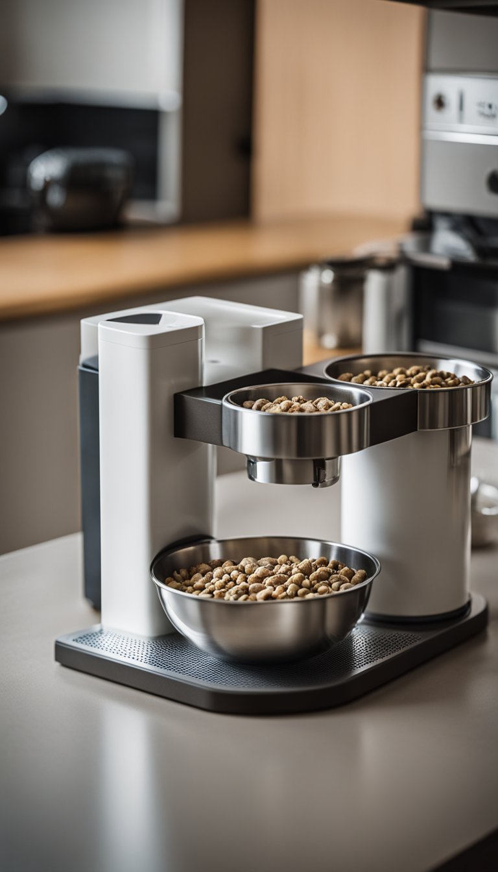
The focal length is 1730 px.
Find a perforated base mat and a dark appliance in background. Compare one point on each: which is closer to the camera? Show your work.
Perforated base mat: pixel (265, 682), depth ~ 139.5 cm
Dark appliance in background: pixel (80, 187), depth ~ 349.4 cm
Comparison: 139.5 < 349.4
Closer: perforated base mat
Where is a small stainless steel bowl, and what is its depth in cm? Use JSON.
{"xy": [270, 616], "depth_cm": 135.5}
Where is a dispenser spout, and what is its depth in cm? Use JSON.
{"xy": [294, 471], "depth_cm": 138.2}
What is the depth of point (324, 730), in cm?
135.7
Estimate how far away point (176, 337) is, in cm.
144.7
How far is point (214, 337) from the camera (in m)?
1.61
